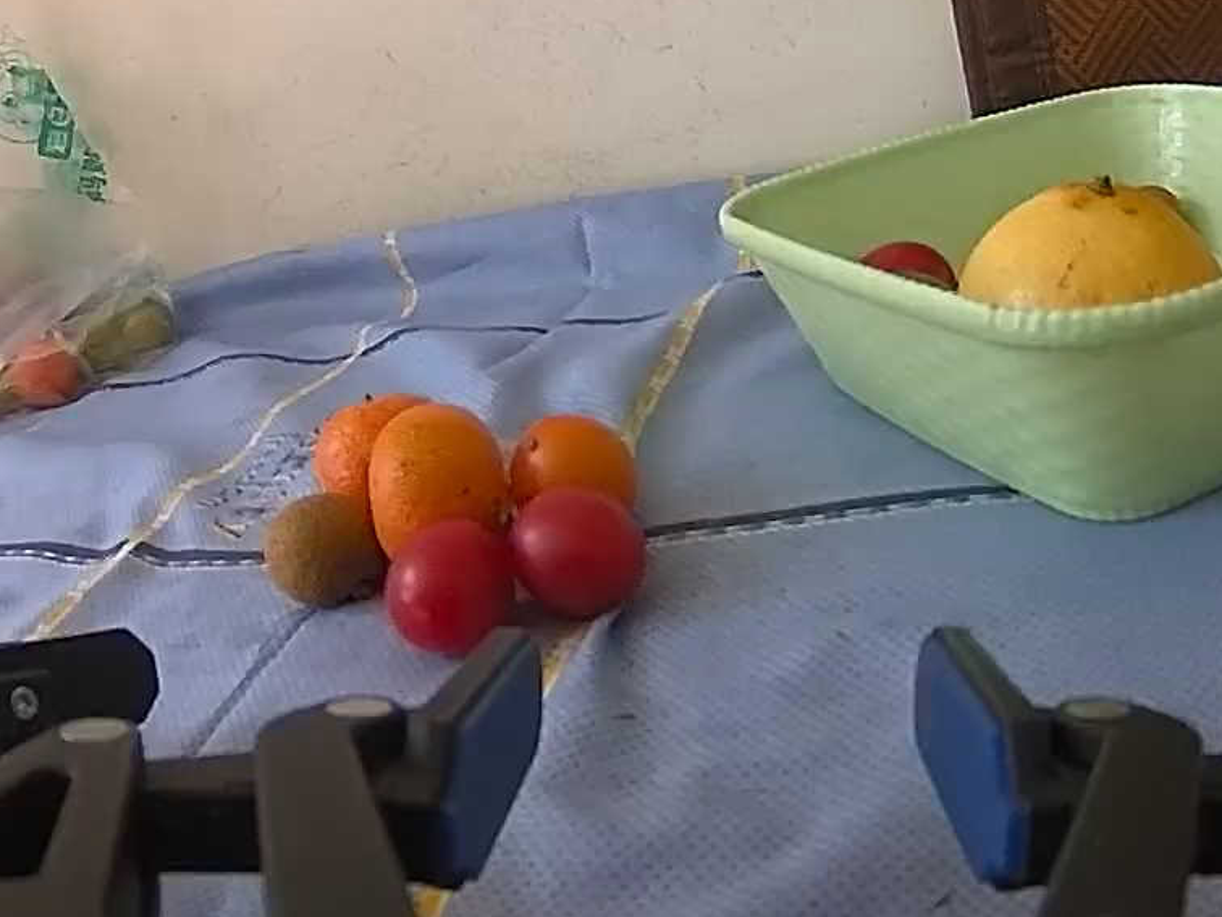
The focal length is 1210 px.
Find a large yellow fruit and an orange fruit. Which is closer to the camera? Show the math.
Large yellow fruit: pixel (1095, 240), depth ≈ 24.1 cm
Orange fruit: pixel (440, 466), depth ≈ 26.6 cm
Compare the depths: 24.1 < 26.6
Closer to the camera: large yellow fruit
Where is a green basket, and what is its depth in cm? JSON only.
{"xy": [1114, 416], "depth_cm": 22.2}
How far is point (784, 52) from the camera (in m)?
0.499
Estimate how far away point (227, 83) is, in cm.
54.5
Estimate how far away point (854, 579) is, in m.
0.246
